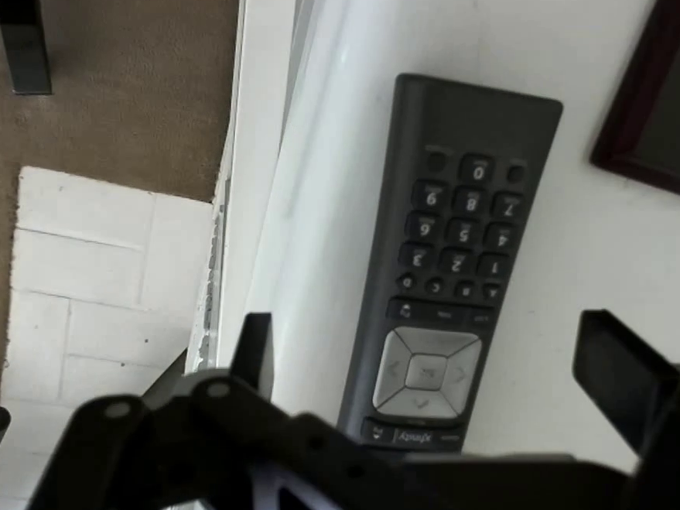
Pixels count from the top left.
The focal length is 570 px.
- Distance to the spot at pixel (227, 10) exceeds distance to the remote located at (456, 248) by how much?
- Around 113.0cm.
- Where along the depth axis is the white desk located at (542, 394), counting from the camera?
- Around 23.6cm.
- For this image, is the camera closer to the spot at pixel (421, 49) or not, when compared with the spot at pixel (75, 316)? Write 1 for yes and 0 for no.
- 1
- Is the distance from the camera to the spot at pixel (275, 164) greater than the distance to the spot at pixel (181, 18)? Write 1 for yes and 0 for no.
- 0
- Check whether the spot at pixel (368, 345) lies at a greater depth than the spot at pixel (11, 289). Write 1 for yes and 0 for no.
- 0
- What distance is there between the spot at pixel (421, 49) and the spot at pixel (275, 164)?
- Around 16.5cm.
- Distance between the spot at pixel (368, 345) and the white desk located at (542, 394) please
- Around 9.1cm.
